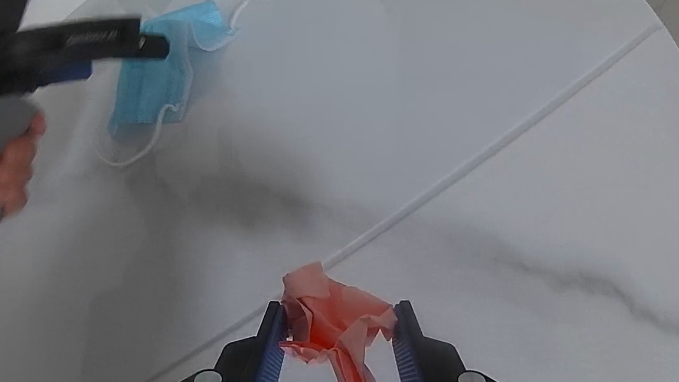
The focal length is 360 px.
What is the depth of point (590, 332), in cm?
14.3
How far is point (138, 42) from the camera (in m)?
0.177
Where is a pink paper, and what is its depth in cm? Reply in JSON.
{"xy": [336, 322], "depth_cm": 11.0}
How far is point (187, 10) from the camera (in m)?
0.253
